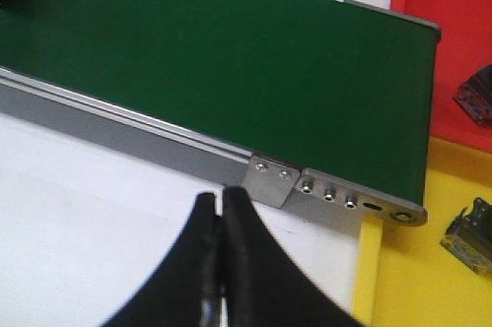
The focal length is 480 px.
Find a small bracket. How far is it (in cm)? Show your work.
Pixel: (269, 181)
Edge pixels: (246, 174), (291, 189)
Apparent span = sqrt((291 - 246)^2 + (189 - 174)^2) = 47 px
Real span ≈ 3.2 cm
Depth = focal length * real span / apparent span = 480 * 3.2 / 47 = 32.7 cm
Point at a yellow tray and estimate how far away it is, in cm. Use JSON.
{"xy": [418, 294], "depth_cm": 33.7}
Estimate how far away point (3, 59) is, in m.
0.326
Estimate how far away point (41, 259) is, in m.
0.328
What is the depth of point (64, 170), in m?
0.363
